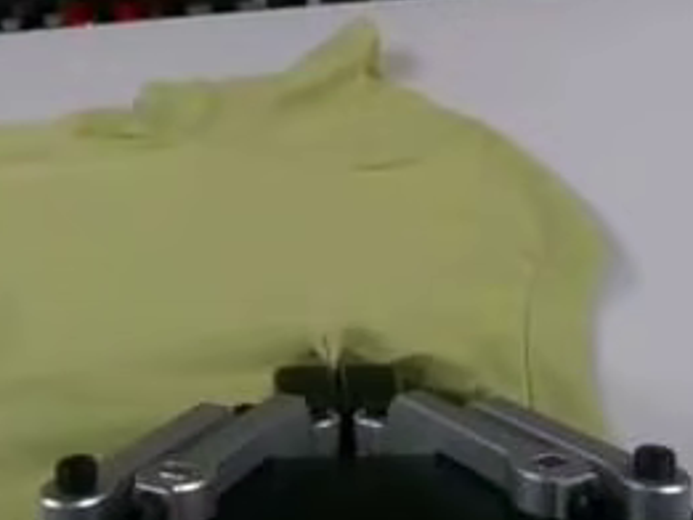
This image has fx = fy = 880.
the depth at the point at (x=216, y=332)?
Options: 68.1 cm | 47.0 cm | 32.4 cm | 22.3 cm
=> 32.4 cm
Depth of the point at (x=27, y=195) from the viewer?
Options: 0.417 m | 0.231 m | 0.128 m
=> 0.417 m
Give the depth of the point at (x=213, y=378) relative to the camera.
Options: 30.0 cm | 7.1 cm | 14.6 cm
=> 30.0 cm
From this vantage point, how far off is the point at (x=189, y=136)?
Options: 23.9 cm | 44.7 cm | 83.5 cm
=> 44.7 cm
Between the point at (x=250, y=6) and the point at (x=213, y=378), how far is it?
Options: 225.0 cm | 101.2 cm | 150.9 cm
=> 101.2 cm
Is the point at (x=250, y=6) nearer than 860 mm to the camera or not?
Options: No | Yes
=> No
